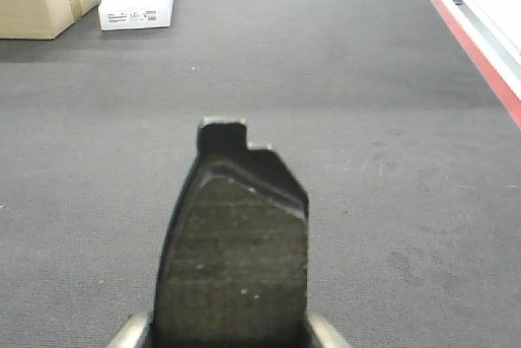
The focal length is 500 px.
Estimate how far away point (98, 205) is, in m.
0.541
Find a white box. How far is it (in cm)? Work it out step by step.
Location: (120, 11)
Endpoints: (99, 13), (171, 13)
Apparent size = 171 - 99 = 72 px
Actual size ≈ 13.9 cm
Depth = focal length · actual size / apparent size = 500 · 13.9 / 72 = 96.5 cm
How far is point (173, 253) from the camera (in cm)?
11.7
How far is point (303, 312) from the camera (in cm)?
11.9
